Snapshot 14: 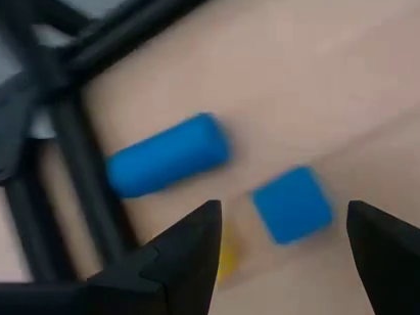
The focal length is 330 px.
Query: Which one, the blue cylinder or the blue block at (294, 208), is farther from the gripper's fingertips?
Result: blue cylinder
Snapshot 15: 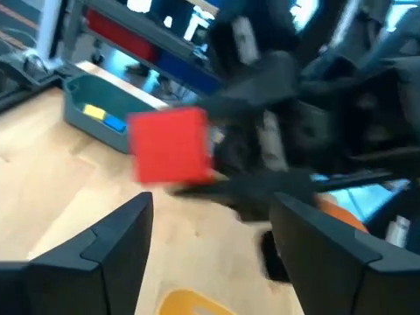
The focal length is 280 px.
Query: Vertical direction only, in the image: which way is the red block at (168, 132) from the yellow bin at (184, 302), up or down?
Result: up
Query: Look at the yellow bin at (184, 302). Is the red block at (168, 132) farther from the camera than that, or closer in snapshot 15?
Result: closer
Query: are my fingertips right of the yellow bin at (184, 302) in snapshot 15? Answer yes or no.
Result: yes
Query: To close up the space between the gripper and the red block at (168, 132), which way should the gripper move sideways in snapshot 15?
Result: left
